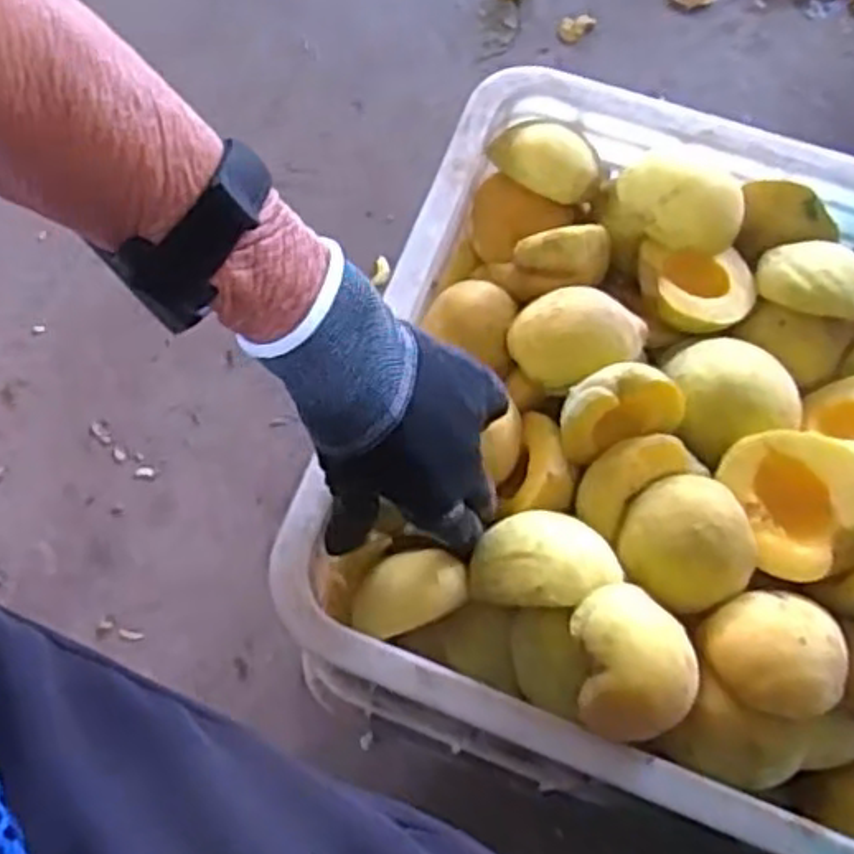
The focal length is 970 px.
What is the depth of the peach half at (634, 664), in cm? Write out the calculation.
Edge pixels: (626, 581), (627, 746)
Real span ≈ 6.8 cm
Span in pixels = √((627 − 626)² + (746 − 581)²) = 165 px
Distance from the camera = focal length × real span ÷ span in pixels = 970 × 6.8 ÷ 165 = 40.0 cm
